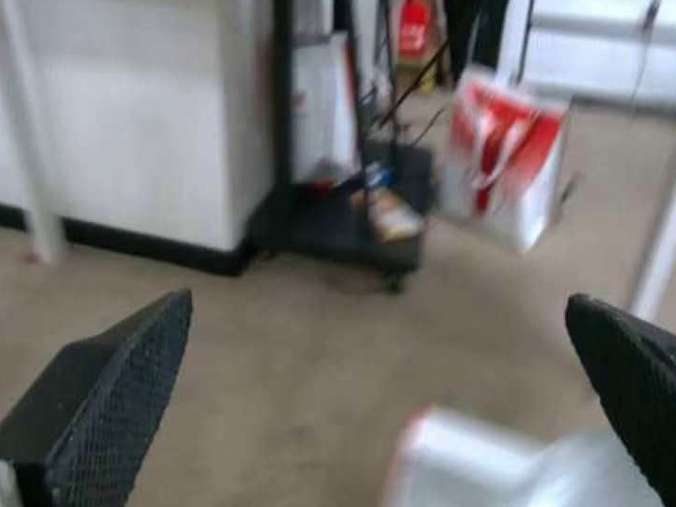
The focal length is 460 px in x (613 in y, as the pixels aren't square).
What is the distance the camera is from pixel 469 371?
84.0 centimetres

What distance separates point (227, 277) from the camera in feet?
3.318

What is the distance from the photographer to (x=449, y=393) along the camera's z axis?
79.3cm

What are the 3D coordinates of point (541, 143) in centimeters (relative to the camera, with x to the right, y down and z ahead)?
(49.1, -19.9, 111.1)

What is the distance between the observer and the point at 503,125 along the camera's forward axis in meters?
1.153

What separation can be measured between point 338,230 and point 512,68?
6.549 feet

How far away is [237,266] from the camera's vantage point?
101.4 centimetres

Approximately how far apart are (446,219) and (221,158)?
66.7 centimetres

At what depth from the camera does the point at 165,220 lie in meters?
1.012

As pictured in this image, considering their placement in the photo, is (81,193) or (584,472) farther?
(81,193)

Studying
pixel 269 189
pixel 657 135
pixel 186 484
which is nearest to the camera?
pixel 186 484

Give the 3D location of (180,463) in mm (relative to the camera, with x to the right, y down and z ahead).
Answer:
(-229, 230, 648)

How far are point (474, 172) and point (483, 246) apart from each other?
150 millimetres

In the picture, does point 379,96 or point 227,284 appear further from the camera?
point 379,96

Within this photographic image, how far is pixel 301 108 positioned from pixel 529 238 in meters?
0.656

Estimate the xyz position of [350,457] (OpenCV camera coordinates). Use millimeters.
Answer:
(17, 231, 673)

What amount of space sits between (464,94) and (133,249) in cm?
88.8

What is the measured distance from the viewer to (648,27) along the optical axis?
239.6 cm

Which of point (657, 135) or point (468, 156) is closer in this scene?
point (468, 156)

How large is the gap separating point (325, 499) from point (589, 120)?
7.304 ft

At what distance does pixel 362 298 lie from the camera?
3.244 ft

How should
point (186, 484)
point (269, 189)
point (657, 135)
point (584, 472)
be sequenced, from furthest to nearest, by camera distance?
point (657, 135) > point (269, 189) > point (186, 484) > point (584, 472)

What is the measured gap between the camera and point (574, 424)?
75.5 cm
